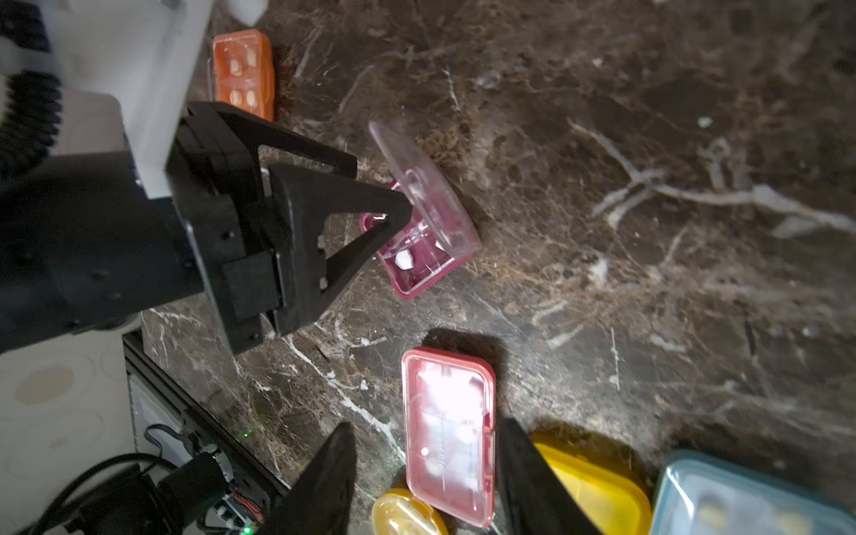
How far ahead of the fingertips, along the gripper's axis, is the orange box at 242,49?
(A) 364 mm
(B) 151 mm
(C) 234 mm
-> C
Give me the in-plane correction for aiming the gripper at the orange box at 242,49.
(A) 157 mm to the right, 127 mm up
(B) 157 mm to the right, 127 mm down
(C) 157 mm to the left, 127 mm up
(D) 157 mm to the left, 127 mm down
-> C
